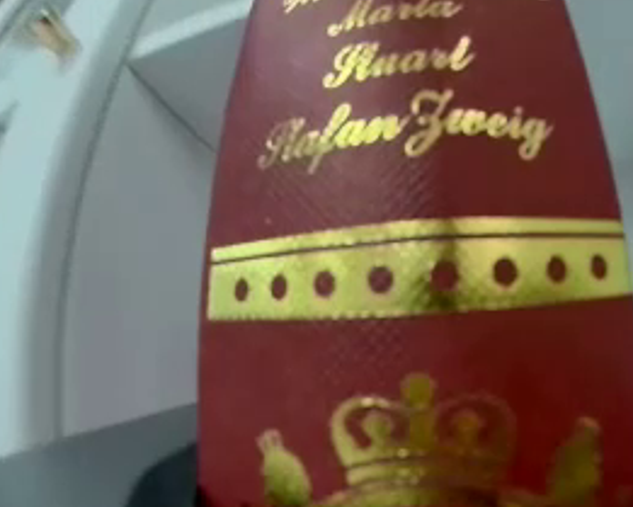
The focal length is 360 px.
**Question:** Let me know the depth of pixel x=112, y=156. Give it in centimeters. Tell me briefly.
**Answer:** I'd say 15.9 cm.

**Question:** I need the actual distance from pixel x=139, y=379 to pixel x=112, y=156, not the on-screen one. Give it in centimeters. Tell me briefly.
**Answer:** Approximately 9.4 cm.

**Question:** Roughly how far is pixel x=105, y=178 from pixel x=151, y=391 in the actual scene, in centimeters? Tell me briefly.
**Answer:** About 9.0 cm apart.

**Question:** what is distance of pixel x=129, y=154 to the camera
Give it in centimeters. Tell me briefly.
**Answer:** It's roughly 16.9 cm from the lens.

